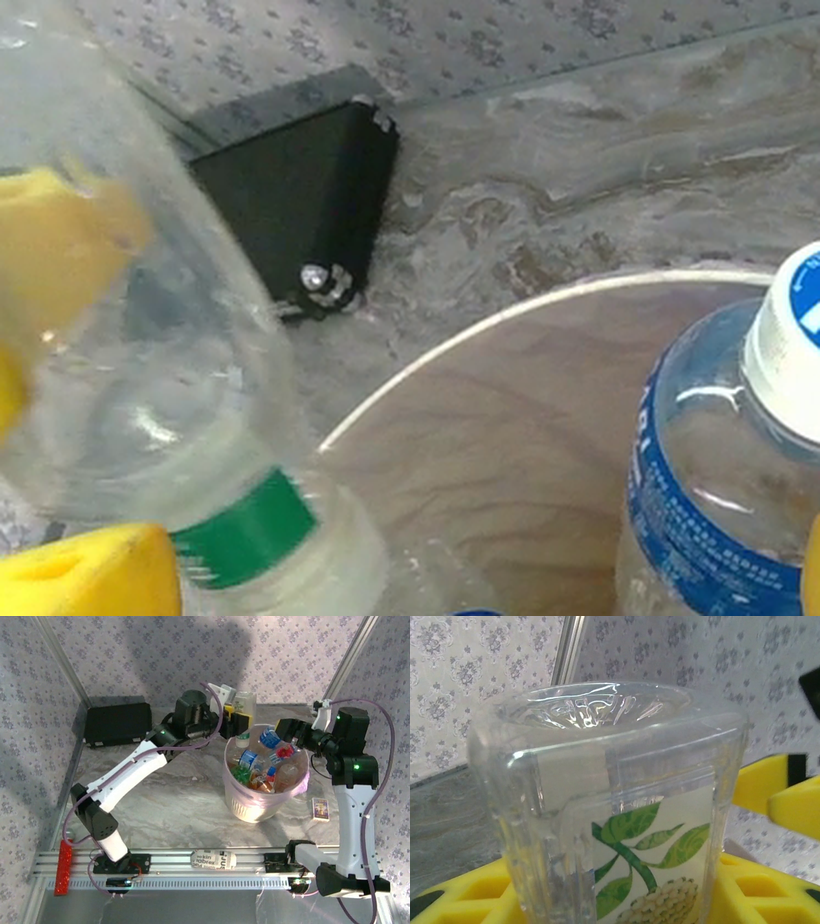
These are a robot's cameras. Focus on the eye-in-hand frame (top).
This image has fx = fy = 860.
In the gripper's forward direction, the gap from the tips to the blue-labelled bottle at (796, 454) measures 57 mm.
To reach the blue-labelled bottle at (796, 454), the hand has to go right.
